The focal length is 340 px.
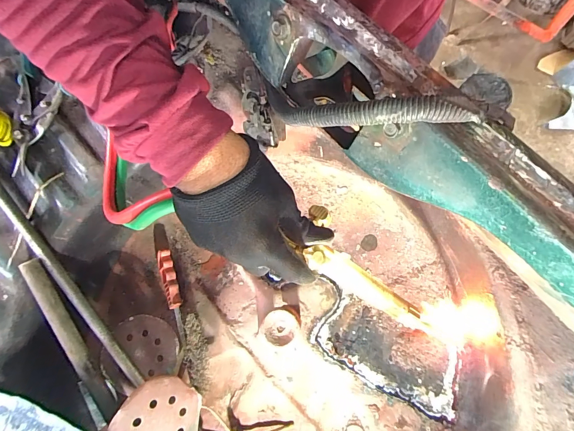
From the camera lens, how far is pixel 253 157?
0.264m

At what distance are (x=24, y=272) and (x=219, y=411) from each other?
334 mm

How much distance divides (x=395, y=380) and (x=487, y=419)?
12.7 cm

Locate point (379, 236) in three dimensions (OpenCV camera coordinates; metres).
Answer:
(0.154, 0.036, 0.564)

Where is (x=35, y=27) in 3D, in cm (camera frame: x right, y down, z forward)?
(-16.9, -12.6, 22.8)

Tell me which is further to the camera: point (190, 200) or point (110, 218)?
point (110, 218)

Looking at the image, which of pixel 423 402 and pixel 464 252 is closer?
pixel 464 252

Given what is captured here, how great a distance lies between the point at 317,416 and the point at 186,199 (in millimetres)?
418

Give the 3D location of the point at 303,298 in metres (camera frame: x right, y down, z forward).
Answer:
(0.025, 0.129, 0.529)

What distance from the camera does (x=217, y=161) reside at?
253 mm

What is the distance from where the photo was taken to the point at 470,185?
19.8 cm

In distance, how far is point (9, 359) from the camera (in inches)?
16.63

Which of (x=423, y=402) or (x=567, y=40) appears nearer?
(x=423, y=402)

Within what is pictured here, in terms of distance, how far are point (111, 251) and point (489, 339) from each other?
0.578m

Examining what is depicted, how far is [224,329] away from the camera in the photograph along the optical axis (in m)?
0.518

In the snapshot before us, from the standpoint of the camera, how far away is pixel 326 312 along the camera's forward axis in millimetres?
525

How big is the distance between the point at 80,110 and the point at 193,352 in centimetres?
38.6

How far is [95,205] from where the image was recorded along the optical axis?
476 mm

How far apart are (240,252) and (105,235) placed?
0.361m

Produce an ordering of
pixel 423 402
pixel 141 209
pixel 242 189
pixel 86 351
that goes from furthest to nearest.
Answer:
pixel 423 402
pixel 86 351
pixel 141 209
pixel 242 189

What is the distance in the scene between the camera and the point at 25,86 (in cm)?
47.4

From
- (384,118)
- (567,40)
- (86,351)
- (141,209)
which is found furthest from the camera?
(567,40)

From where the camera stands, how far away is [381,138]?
0.734ft
